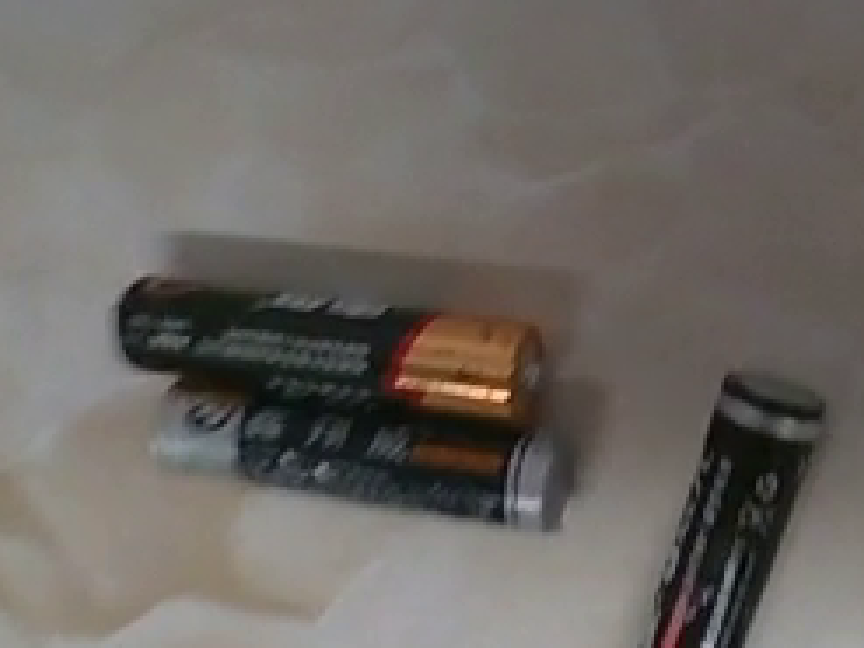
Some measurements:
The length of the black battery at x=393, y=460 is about 1.7 inches.
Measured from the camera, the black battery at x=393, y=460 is 5.3 inches away.
